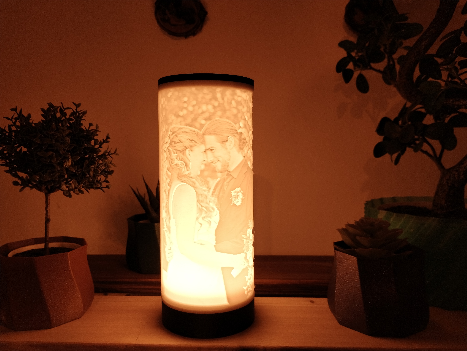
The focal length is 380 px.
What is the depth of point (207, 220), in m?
0.306
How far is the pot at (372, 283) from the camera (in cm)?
35.3
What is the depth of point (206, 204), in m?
0.306
